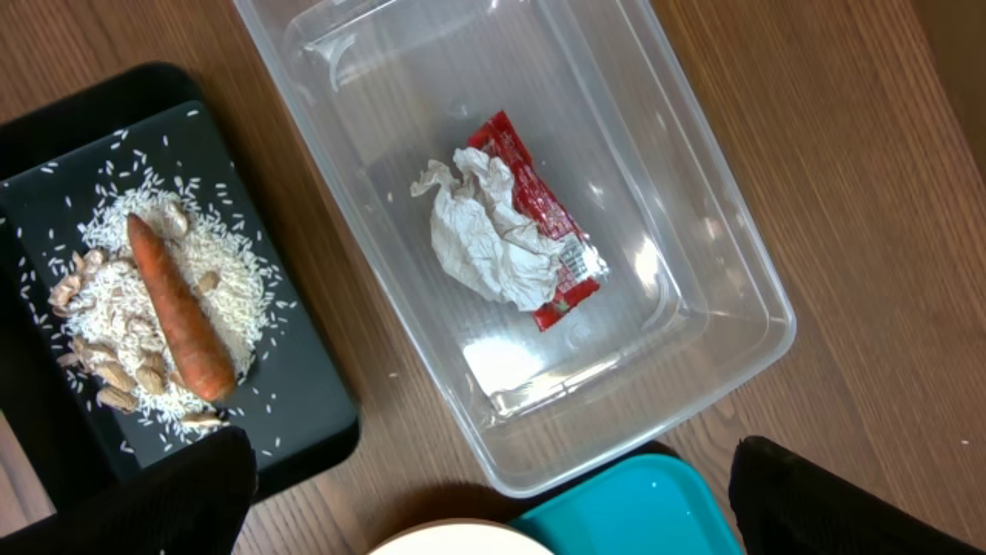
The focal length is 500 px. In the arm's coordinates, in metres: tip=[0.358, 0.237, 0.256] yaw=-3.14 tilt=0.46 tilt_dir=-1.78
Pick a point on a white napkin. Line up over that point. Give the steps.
White napkin: pixel (490, 247)
Where the gripper would land: (454, 322)
Error right in the picture ≈ 0.019 m
Error up in the picture ≈ 0.051 m
Picture right, in the arm's axes = (cos(yaw), sin(yaw)) = (cos(-3.14), sin(-3.14)) = (-1.000, -0.002)
Picture up, in the arm's axes = (-sin(yaw), cos(yaw)) = (0.002, -1.000)
Move = error right × picture right + error up × picture up = 0.019 × (-1.000, -0.002) + 0.051 × (0.002, -1.000) = (-0.019, -0.051) m
Target = tip + move = (0.358, 0.237) + (-0.019, -0.051) = (0.339, 0.186) m
Distance to move = √((-0.019)² + (-0.051)²) = 0.054 m
Already lined up (within 0.02 m)? 0.054 ≥ 0.02, so no
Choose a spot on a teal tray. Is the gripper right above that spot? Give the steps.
Teal tray: pixel (641, 509)
Where the gripper would land: (454, 322)
Error right in the picture ≈ 0.141 m
Error up in the picture ≈ -0.138 m
Picture right, in the arm's axes = (cos(yaw), sin(yaw)) = (cos(-3.14), sin(-3.14)) = (-1.000, -0.002)
Picture up, in the arm's axes = (-sin(yaw), cos(yaw)) = (0.002, -1.000)
Move = error right × picture right + error up × picture up = 0.141 × (-1.000, -0.002) + (-0.138) × (0.002, -1.000) = (-0.141, 0.138) m
Target = tip + move = (0.358, 0.237) + (-0.141, 0.138) = (0.217, 0.375) m
Distance to move = √((-0.141)² + 0.138²) = 0.197 m
Lined up (within 0.02 m)? 0.197 ≥ 0.02, so no
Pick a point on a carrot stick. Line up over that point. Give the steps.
Carrot stick: pixel (201, 353)
Where the gripper would land: (454, 322)
Error right in the picture ≈ -0.161 m
Error up in the picture ≈ -0.018 m
Picture right, in the arm's axes = (cos(yaw), sin(yaw)) = (cos(-3.14), sin(-3.14)) = (-1.000, -0.002)
Picture up, in the arm's axes = (-sin(yaw), cos(yaw)) = (0.002, -1.000)
Move = error right × picture right + error up × picture up = -0.161 × (-1.000, -0.002) + (-0.018) × (0.002, -1.000) = (0.161, 0.018) m
Target = tip + move = (0.358, 0.237) + (0.161, 0.018) = (0.519, 0.255) m
Distance to move = √(0.161² + 0.018²) = 0.162 m
Already lined up (within 0.02 m)? 0.162 ≥ 0.02, so no
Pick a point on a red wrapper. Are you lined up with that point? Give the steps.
Red wrapper: pixel (583, 270)
Where the gripper would land: (454, 322)
Error right in the picture ≈ 0.075 m
Error up in the picture ≈ 0.038 m
Picture right, in the arm's axes = (cos(yaw), sin(yaw)) = (cos(-3.14), sin(-3.14)) = (-1.000, -0.002)
Picture up, in the arm's axes = (-sin(yaw), cos(yaw)) = (0.002, -1.000)
Move = error right × picture right + error up × picture up = 0.075 × (-1.000, -0.002) + 0.038 × (0.002, -1.000) = (-0.075, -0.038) m
Target = tip + move = (0.358, 0.237) + (-0.075, -0.038) = (0.283, 0.199) m
Distance to move = √((-0.075)² + (-0.038)²) = 0.084 m
Lined up (within 0.02 m)? 0.084 ≥ 0.02, so no
